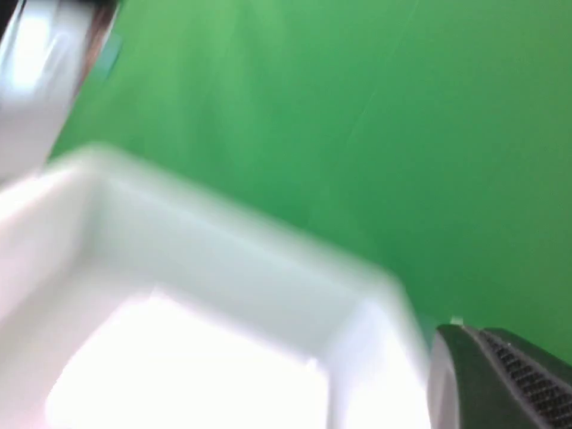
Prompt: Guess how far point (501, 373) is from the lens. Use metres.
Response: Approximately 0.094 m.

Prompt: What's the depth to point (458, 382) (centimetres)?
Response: Approximately 9.1 cm.

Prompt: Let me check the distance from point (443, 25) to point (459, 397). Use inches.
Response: Approximately 18.7 in.

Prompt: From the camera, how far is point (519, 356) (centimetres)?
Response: Approximately 9.9 cm.

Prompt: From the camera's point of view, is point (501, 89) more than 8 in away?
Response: Yep.

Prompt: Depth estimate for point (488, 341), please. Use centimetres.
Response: Approximately 10.6 cm.

